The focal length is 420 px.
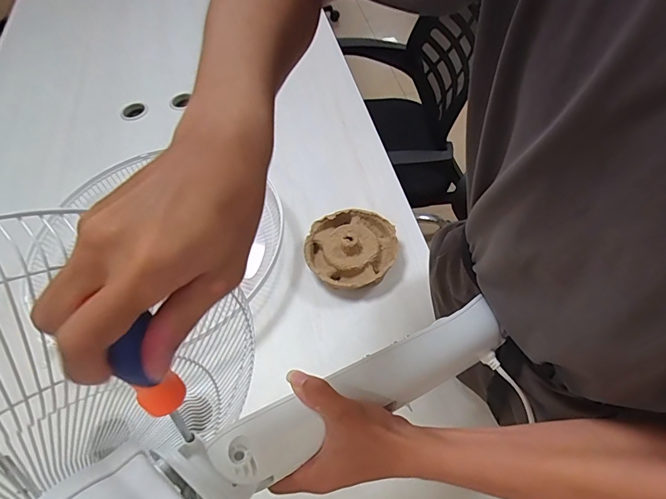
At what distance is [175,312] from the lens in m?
0.220

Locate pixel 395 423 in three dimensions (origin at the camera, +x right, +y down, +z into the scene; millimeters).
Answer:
(53, 147, 356)

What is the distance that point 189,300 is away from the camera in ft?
0.729

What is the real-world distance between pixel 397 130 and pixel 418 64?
0.196 m

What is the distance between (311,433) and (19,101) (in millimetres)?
1513

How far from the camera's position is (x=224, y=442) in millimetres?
330

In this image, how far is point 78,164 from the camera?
1.553m

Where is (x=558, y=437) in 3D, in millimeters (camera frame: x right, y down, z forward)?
(186, 155, 342)

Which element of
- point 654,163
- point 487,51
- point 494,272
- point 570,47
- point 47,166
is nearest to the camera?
point 654,163

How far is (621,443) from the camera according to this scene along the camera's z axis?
0.318m

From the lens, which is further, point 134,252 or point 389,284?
point 389,284

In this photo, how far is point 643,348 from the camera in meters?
0.262

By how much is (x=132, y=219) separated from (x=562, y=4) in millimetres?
258

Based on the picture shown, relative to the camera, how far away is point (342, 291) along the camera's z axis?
2.406ft

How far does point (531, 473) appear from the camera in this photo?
321 mm

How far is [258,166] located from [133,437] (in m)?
0.232

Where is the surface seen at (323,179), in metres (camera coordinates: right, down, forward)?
(-0.022, -0.164, 1.000)

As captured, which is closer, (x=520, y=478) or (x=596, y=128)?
(x=596, y=128)

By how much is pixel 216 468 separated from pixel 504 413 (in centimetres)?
35.5

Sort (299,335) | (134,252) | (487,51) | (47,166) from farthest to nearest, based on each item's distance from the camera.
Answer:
(47,166) > (299,335) > (487,51) > (134,252)

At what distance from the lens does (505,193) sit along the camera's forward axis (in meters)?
0.337

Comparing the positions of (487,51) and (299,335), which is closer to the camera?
(487,51)

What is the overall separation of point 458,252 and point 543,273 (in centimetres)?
21.6
